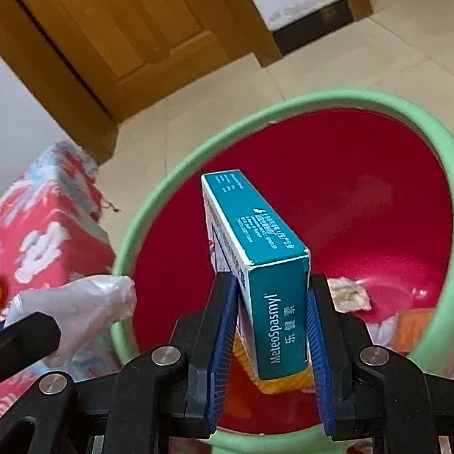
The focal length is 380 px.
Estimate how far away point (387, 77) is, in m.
1.151
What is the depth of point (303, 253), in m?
0.110
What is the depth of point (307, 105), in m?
0.278
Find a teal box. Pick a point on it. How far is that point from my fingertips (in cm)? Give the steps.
Where the fingertips would meet: pixel (277, 291), depth ≈ 12.9 cm
Teal box: pixel (250, 243), depth ≈ 11.5 cm
Forward = object depth − fingertip depth = 11.5 − 12.9 = -1.4 cm
Right of the fingertips ≈ -0.8 cm
Down from the fingertips ≈ -1.9 cm
Straight-line distance = √(forward² + right² + down²) = √((-1.4)² + (-0.8)² + (-1.9)²) = 2.5 cm
